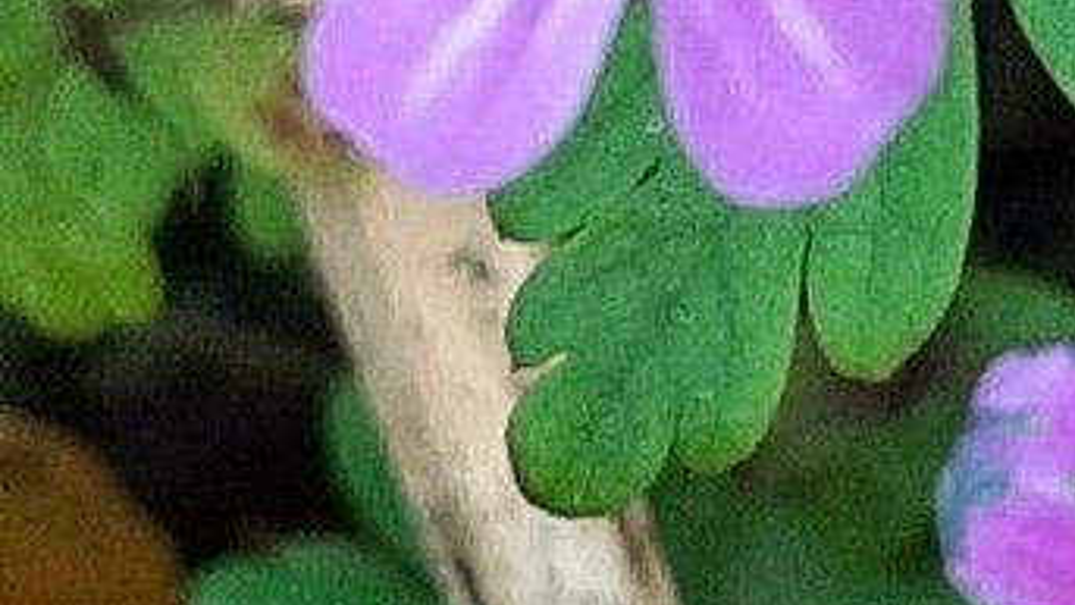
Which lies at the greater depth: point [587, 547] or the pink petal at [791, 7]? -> point [587, 547]
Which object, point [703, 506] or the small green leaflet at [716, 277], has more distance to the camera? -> point [703, 506]
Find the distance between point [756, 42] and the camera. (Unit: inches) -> 3.8
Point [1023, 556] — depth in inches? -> 4.1
